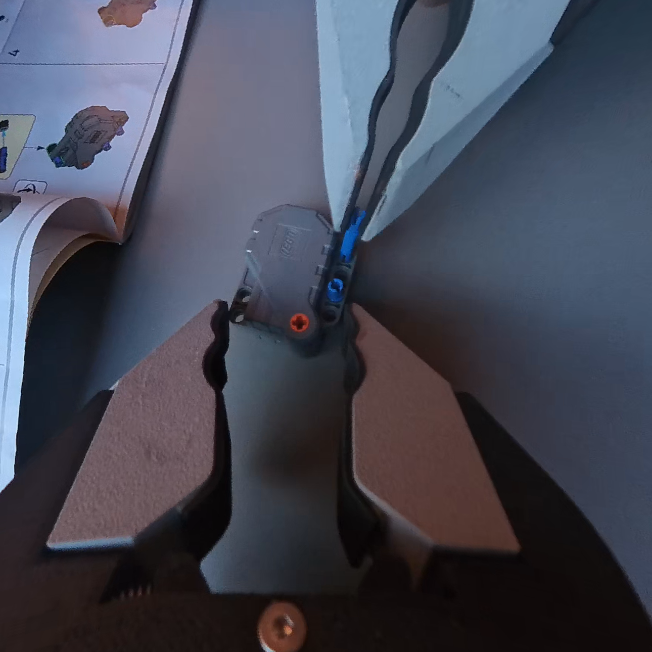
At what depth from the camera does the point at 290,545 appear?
5.32 inches

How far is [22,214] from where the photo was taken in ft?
0.428

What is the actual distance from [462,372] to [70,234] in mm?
152

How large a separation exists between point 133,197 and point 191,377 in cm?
12.6

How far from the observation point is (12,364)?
0.399ft

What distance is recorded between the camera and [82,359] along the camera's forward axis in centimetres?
15.8

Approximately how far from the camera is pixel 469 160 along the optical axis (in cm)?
18.3

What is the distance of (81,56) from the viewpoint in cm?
21.0

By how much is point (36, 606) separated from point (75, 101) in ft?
0.753

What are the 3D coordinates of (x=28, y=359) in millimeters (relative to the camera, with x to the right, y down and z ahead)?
(-124, 14, 158)

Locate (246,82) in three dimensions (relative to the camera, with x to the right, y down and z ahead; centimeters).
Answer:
(-4.0, -11.8, 20.1)

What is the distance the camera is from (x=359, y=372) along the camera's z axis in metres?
0.101

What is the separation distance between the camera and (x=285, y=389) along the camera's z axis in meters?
0.153

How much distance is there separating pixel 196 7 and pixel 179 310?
0.172 m

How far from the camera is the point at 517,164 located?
0.181 metres

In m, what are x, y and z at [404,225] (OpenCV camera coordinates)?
(0.031, -0.041, 0.174)
